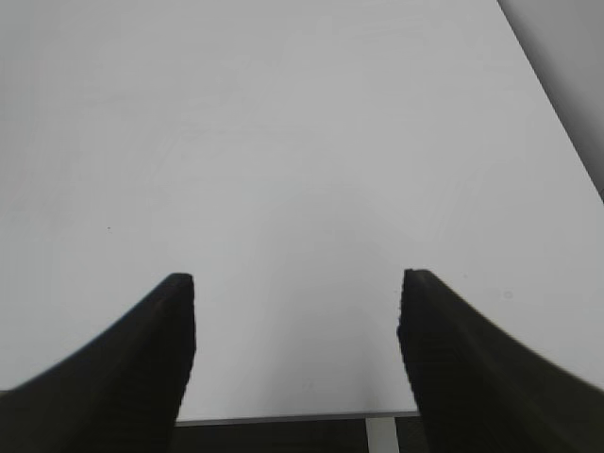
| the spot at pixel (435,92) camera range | 525 millimeters |
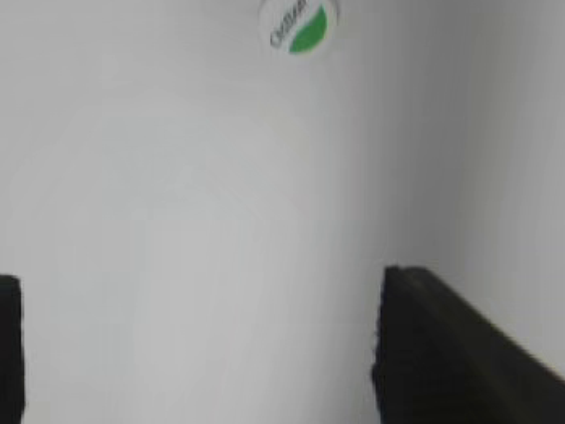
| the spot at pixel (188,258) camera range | 337 millimeters |
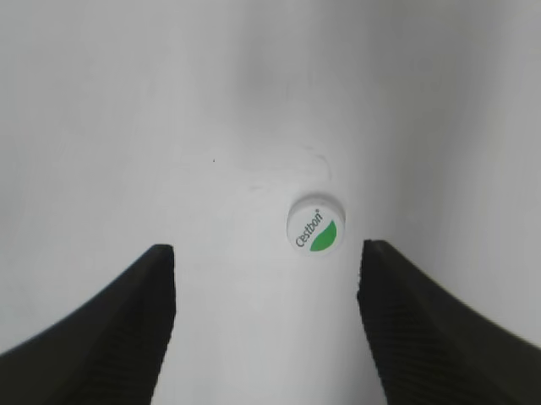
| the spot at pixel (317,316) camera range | 242 millimeters |
